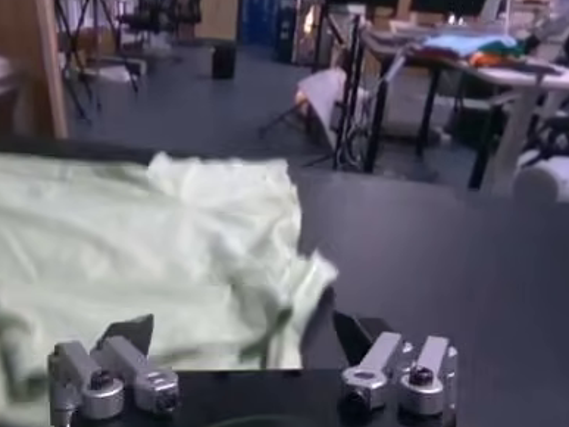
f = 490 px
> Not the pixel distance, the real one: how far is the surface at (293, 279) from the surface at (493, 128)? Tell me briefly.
~2.1 meters
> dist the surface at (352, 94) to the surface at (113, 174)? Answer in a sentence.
I get 2.0 meters.
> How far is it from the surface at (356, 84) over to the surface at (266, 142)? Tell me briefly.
1.1 meters or so.
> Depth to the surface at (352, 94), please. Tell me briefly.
2.4 meters or so.
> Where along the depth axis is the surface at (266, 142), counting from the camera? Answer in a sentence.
It's about 3.4 meters away.
